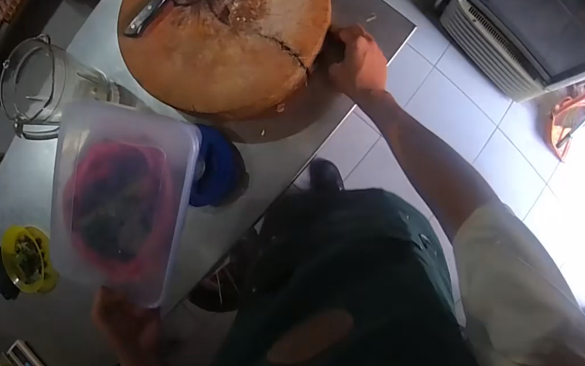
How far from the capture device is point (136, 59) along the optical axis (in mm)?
549

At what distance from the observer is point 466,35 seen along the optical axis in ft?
4.03

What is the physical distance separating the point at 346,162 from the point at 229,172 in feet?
3.09

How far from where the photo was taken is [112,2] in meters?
0.63

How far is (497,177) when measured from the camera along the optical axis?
1.41m

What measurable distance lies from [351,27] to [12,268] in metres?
0.97

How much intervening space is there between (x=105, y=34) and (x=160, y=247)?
0.54 m

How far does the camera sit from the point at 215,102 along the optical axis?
0.55 m

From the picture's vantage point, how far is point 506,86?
128.7cm

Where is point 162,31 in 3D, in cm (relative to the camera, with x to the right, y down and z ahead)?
(-22.2, -26.5, 54.2)

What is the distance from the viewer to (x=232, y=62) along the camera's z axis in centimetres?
53.8

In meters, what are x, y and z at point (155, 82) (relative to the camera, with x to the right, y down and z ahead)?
(-0.234, -0.171, 0.554)

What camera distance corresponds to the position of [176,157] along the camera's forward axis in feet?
1.20

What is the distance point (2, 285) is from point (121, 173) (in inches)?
29.04

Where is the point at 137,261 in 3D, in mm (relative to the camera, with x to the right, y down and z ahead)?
(-182, 98, 384)

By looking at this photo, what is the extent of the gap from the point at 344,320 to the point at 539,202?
158.5 centimetres

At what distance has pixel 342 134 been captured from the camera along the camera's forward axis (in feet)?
4.99
